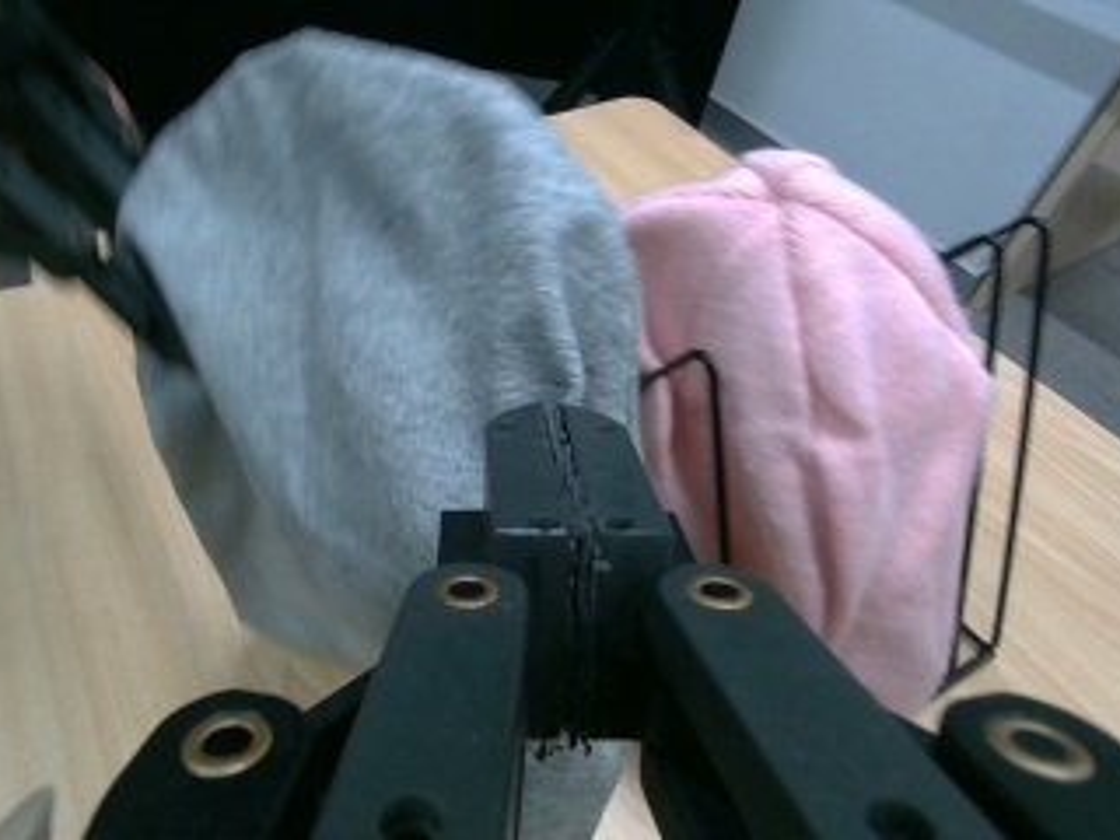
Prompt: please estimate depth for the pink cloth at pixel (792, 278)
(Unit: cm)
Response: 20.3 cm.

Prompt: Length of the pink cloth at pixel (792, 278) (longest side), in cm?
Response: 15.3 cm.

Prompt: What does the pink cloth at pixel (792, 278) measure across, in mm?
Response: 74 mm.

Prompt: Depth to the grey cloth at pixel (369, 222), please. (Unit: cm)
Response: 14.4 cm.

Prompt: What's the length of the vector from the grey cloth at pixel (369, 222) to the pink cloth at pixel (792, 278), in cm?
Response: 12.0 cm.

